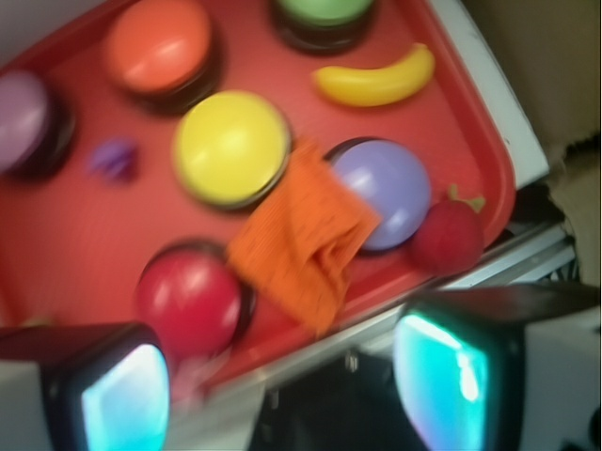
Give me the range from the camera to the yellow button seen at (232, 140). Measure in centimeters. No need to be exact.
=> 20 centimeters.
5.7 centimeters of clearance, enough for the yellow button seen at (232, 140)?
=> No.
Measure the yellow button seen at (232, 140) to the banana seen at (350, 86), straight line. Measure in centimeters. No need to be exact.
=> 9 centimeters.
